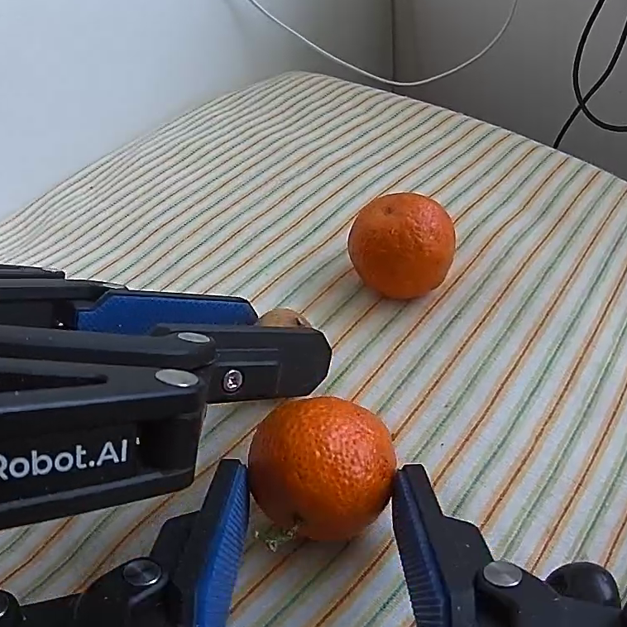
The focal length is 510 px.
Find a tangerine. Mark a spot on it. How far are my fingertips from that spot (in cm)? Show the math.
Where the fingertips would meet: pixel (318, 489), depth ≈ 12.9 cm
Tangerine: pixel (323, 467), depth ≈ 10.9 cm
Forward = object depth − fingertip depth = 10.9 − 12.9 = -2.0 cm
Right of the fingertips ≈ 0.1 cm
Down from the fingertips ≈ -1.1 cm
Total distance = √(forward² + right² + down²) = √((-2.0)² + 0.1² + (-1.1)²) = 2.3 cm
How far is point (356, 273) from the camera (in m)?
0.194
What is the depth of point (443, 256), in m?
0.169
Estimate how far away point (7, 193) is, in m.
0.256
